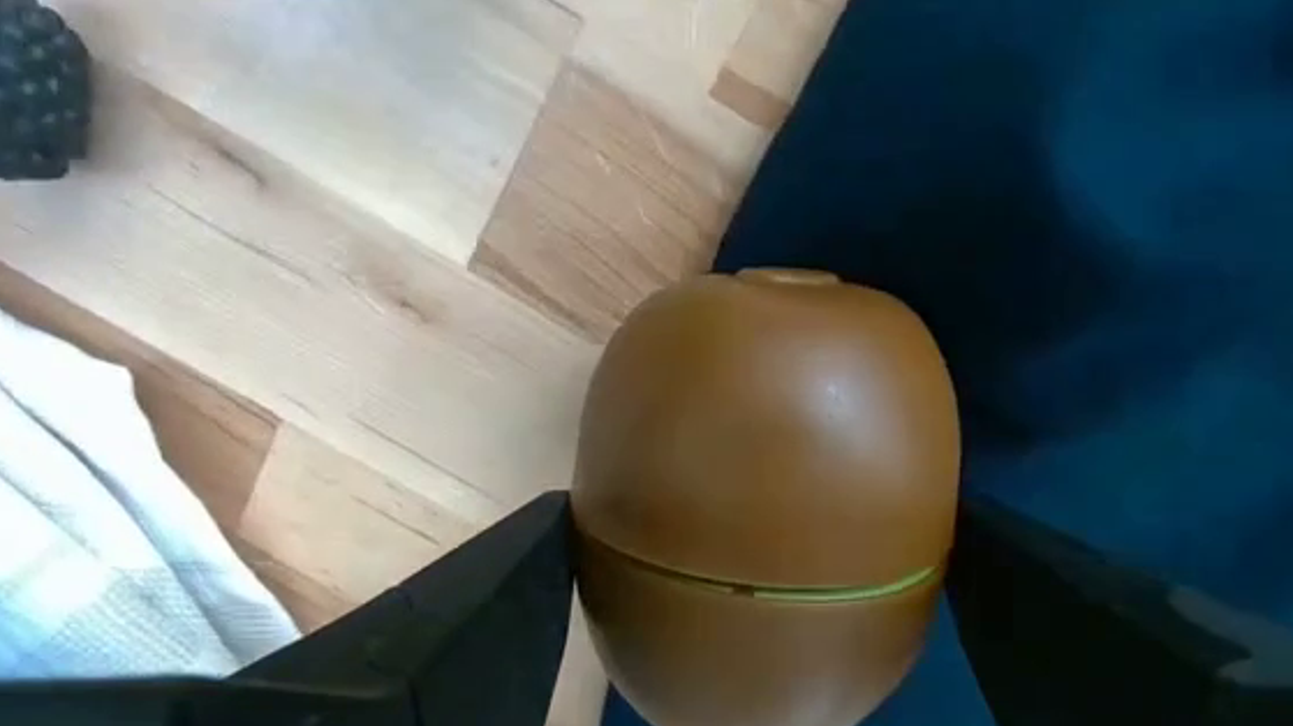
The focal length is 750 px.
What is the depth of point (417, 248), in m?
0.127
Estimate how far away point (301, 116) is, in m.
0.122
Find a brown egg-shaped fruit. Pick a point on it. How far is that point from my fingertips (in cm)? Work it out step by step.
Where the fingertips would meet: pixel (767, 521), depth ≈ 10.9 cm
Brown egg-shaped fruit: pixel (771, 519), depth ≈ 8.4 cm
Forward = object depth - fingertip depth = 8.4 - 10.9 = -2.5 cm
Right of the fingertips ≈ -0.2 cm
Down from the fingertips ≈ -0.5 cm
Distance = sqrt(forward^2 + right^2 + down^2) = sqrt((-2.5)^2 + (-0.2)^2 + (-0.5)^2) = 2.6 cm
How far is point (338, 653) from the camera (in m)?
0.062
